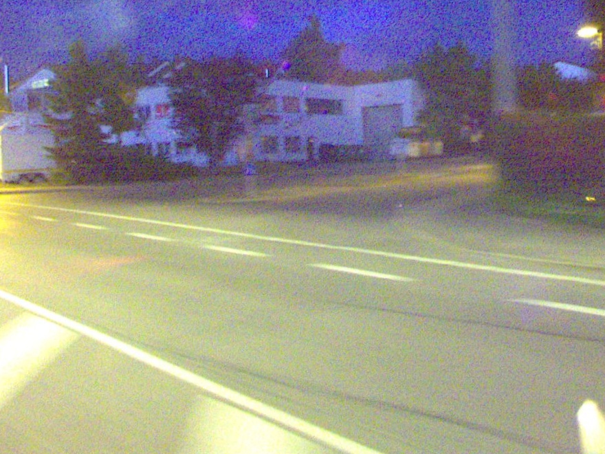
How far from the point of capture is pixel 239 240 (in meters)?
13.2

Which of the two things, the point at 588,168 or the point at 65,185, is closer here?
the point at 588,168

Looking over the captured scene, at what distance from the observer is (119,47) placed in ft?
114

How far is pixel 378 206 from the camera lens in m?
19.8

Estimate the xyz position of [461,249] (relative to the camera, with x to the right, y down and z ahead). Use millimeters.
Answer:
(2589, 347, 11026)

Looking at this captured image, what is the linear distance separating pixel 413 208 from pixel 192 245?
276 inches

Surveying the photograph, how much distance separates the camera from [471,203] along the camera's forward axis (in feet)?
57.3

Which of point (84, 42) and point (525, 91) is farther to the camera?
point (525, 91)

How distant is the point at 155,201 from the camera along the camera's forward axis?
25006mm

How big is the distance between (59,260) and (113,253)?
2.74 feet

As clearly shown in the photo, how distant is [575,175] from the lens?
12454mm

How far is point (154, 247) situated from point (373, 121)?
162 ft

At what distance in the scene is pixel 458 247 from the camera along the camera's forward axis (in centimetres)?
1118

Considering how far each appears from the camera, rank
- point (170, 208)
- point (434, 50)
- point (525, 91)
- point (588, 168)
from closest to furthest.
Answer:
point (588, 168), point (170, 208), point (434, 50), point (525, 91)

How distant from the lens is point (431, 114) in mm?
56401

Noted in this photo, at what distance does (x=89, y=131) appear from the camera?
33.4 m

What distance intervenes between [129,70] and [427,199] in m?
18.9

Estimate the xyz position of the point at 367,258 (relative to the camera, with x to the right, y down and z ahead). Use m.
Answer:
(1.00, 0.46, 10.39)

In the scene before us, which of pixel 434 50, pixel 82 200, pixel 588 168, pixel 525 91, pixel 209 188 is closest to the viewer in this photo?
pixel 588 168

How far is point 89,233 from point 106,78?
20482 millimetres

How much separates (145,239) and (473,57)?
1849 inches

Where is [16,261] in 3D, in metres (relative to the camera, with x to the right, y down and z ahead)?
(-4.38, 0.48, 11.10)

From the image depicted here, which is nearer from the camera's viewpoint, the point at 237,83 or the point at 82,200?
the point at 82,200
